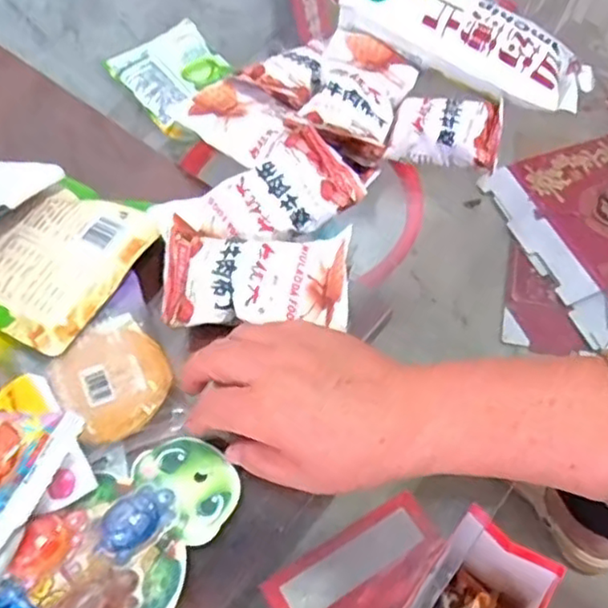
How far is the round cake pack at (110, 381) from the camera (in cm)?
39.7
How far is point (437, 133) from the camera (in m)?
0.489
